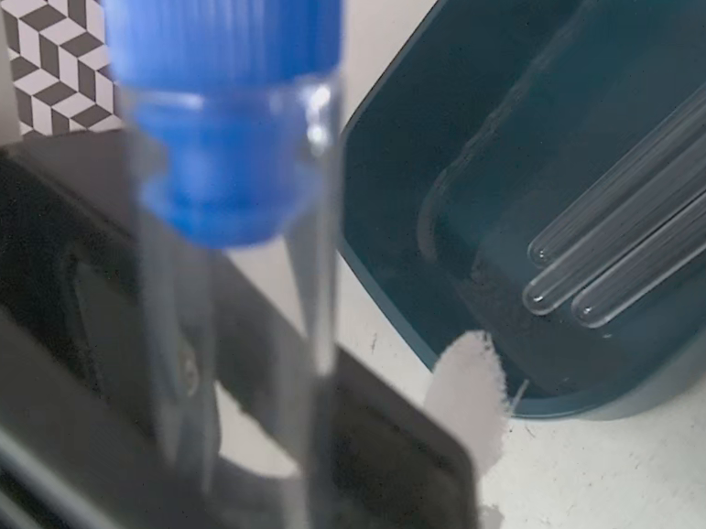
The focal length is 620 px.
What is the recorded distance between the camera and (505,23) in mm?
296

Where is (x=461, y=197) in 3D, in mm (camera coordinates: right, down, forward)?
(49, -31, 316)

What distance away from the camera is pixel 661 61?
288mm

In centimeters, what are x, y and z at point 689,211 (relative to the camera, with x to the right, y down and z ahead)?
(12.0, -1.9, 26.2)

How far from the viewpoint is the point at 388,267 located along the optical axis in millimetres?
287

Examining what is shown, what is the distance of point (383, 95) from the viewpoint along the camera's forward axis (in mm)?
279

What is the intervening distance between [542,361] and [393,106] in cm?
11.6

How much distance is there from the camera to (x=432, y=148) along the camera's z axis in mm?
307

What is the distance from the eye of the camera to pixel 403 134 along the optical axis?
29.4cm

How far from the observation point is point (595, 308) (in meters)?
0.268

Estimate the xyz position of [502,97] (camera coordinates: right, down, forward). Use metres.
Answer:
(0.068, -0.075, 0.315)

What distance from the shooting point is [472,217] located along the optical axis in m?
0.310

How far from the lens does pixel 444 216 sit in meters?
0.316
